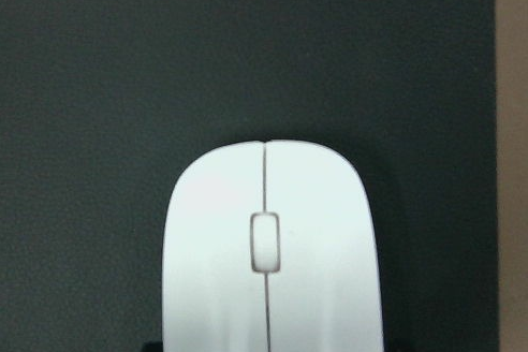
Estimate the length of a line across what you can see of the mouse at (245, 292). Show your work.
Real span: about 5.5 cm
Endpoints: (162, 294), (379, 289)
Span in pixels = sqrt((379 - 162)^2 + (294 - 289)^2) = 217 px
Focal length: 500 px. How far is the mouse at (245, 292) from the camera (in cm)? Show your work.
Depth = focal length * real span / span in pixels = 500 * 5.5 / 217 = 12.7 cm
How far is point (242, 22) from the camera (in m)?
0.144
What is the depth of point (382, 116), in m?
0.144
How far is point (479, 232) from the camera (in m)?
0.146
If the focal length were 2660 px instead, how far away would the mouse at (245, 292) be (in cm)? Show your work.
Depth = focal length * real span / span in pixels = 2660 * 5.5 / 217 = 67.4 cm
